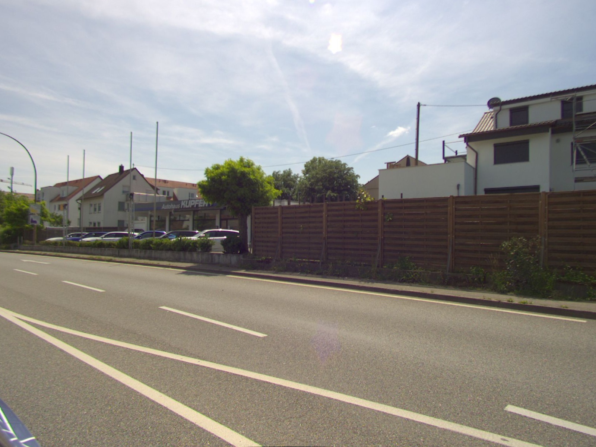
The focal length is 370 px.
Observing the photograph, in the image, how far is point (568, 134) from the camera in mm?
21044

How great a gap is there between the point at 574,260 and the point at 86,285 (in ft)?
39.3

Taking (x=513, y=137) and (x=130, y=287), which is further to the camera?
(x=513, y=137)

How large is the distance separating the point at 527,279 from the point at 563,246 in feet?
3.28

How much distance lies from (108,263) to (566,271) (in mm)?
18518

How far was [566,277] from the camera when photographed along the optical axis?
24.9ft

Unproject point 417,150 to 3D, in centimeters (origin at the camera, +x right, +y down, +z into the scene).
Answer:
(911, -543, 2867)

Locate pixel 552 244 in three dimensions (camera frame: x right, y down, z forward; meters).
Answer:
(5.31, 0.43, 7.85)

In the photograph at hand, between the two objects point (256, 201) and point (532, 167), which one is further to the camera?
point (532, 167)

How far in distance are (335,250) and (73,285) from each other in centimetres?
765

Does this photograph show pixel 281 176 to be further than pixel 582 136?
Yes

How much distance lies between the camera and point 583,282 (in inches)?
287

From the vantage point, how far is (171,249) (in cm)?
1739

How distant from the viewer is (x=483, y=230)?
8648mm

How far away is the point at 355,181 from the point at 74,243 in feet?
119

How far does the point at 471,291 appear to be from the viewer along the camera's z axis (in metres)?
7.84

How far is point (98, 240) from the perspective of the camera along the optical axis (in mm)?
28001

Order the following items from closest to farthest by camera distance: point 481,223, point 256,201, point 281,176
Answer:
point 481,223
point 256,201
point 281,176

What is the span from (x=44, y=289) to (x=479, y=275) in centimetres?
1086

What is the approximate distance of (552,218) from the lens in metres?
7.86

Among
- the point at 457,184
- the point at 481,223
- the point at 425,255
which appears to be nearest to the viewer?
the point at 481,223

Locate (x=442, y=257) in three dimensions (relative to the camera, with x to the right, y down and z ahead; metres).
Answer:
(3.56, 0.81, 9.21)

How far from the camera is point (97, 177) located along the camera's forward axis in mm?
75604
